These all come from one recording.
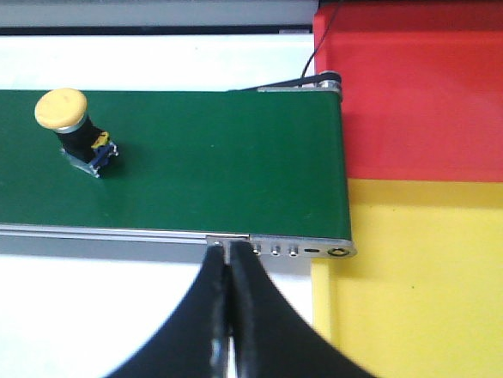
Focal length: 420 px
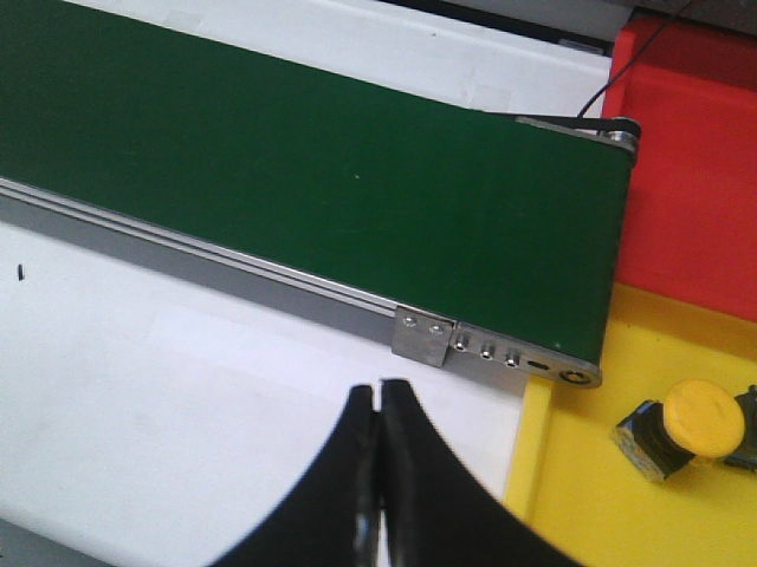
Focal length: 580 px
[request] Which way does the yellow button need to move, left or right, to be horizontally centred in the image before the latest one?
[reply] right
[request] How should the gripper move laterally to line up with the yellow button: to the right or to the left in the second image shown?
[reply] right
